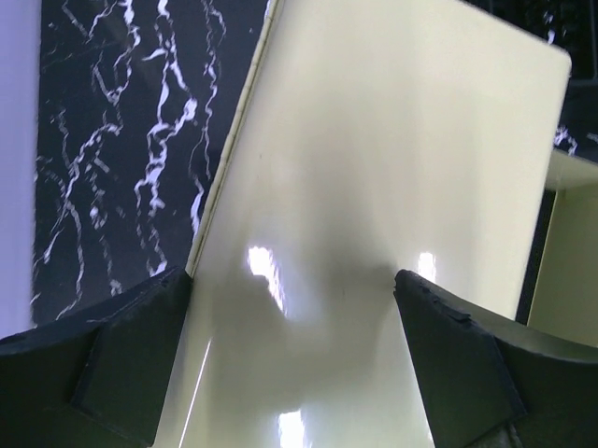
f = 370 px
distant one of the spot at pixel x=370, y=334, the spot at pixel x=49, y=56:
the spot at pixel x=49, y=56
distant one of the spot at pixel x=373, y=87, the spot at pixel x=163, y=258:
the spot at pixel x=163, y=258
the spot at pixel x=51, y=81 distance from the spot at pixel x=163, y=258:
200 mm
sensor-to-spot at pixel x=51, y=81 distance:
342 mm
